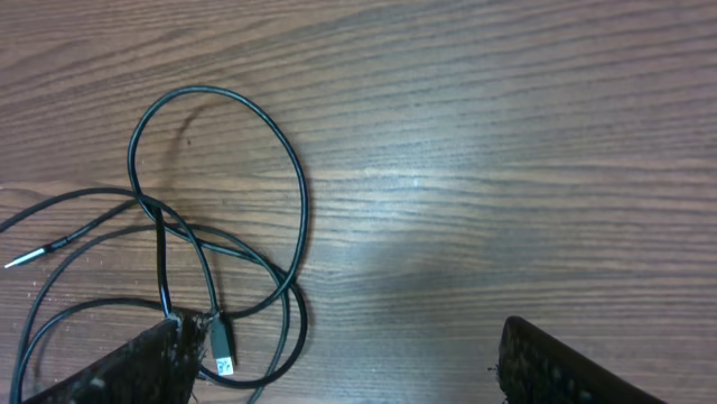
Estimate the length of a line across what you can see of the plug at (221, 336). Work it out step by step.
True size ≈ 4.3 cm
Opposite edges: (219, 315), (225, 375)
Apparent size = √((225 − 219)² + (375 − 315)²) = 60 px
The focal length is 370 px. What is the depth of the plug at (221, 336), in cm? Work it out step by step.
Depth = focal length × true size ÷ apparent size = 370 × 4.3 ÷ 60 = 26.5 cm
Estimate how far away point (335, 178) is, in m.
0.263
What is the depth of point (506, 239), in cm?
24.3
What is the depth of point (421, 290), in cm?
25.0
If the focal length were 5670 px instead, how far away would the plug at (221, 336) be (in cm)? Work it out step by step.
Depth = focal length × true size ÷ apparent size = 5670 × 4.3 ÷ 60 = 406.4 cm
